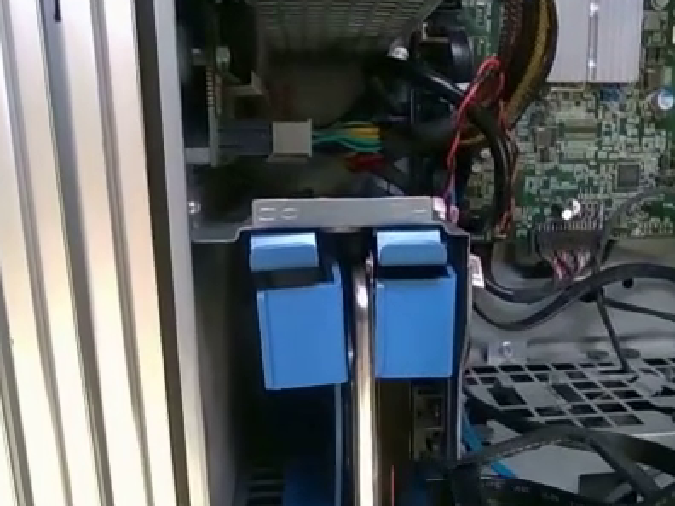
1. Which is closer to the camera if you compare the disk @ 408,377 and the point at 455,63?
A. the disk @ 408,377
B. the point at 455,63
A.
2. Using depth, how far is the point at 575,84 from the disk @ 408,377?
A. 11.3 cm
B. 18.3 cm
B.
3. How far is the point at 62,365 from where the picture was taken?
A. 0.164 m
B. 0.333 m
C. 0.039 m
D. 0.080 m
B.
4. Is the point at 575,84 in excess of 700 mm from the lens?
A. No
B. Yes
A.
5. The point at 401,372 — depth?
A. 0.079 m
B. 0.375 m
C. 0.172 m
C.
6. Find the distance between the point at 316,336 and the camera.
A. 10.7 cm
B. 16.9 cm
B.
